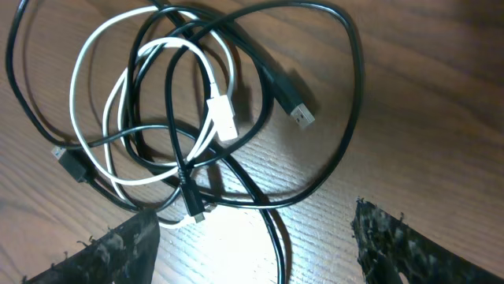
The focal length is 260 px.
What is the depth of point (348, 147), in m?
0.150
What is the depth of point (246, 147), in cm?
16.8
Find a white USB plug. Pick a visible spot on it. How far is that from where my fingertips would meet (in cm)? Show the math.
Where the fingertips would meet: at (249, 234), depth ~ 9.5 cm
White USB plug: at (221, 111), depth ~ 15.7 cm
Forward = object depth - fingertip depth = 15.7 - 9.5 = 6.2 cm
Right of the fingertips ~ -1.7 cm
Down from the fingertips ~ -5.3 cm
Straight-line distance = sqrt(forward**2 + right**2 + down**2) = sqrt(6.2**2 + (-1.7)**2 + (-5.3)**2) = 8.3 cm
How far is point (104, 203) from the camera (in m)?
0.207
